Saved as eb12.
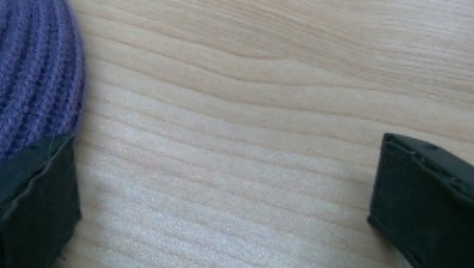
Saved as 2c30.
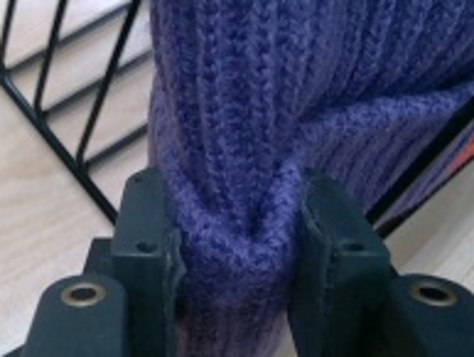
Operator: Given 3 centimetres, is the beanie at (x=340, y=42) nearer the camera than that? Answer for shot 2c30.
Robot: no
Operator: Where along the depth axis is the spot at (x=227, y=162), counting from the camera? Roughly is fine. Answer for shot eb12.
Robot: about 11 centimetres
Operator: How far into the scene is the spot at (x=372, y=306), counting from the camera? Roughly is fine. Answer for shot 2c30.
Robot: about 7 centimetres
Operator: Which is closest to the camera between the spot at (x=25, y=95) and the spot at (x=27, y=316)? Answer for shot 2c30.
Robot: the spot at (x=27, y=316)
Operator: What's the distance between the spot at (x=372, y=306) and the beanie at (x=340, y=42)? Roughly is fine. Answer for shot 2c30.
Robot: about 4 centimetres
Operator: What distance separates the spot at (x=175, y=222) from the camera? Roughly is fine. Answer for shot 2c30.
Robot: about 8 centimetres
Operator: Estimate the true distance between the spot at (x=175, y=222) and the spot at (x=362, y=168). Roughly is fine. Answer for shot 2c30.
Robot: about 4 centimetres
